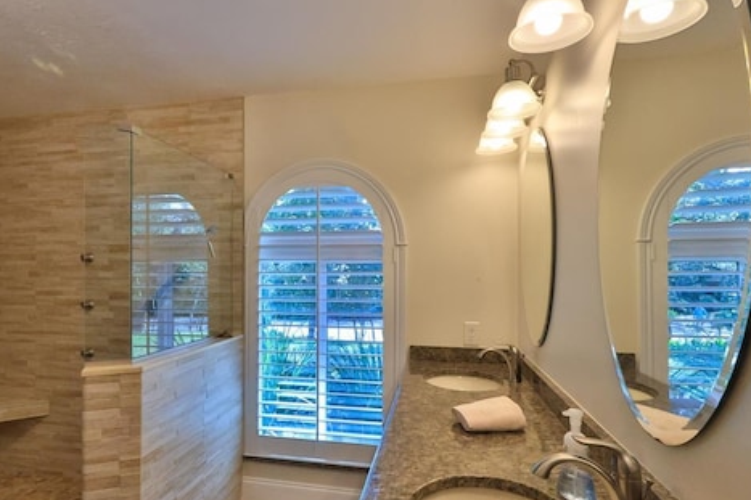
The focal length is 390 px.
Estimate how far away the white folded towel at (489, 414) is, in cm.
128.5
